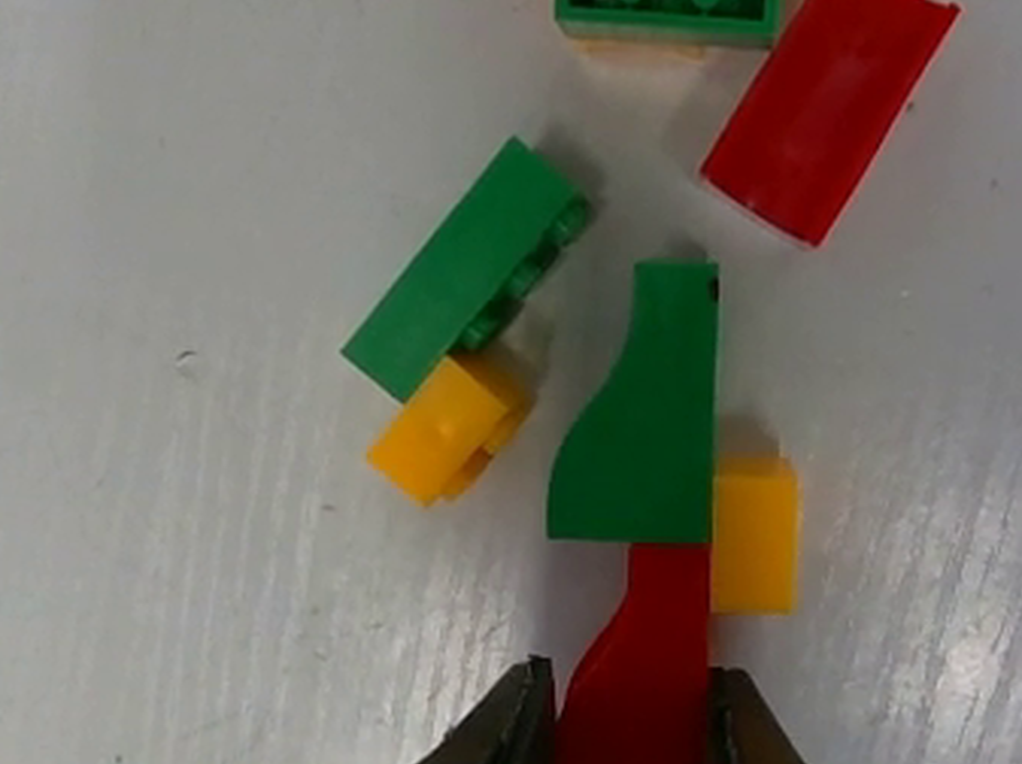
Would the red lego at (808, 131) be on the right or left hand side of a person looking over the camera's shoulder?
right
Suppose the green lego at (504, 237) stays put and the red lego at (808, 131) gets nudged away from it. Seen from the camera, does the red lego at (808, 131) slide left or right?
right
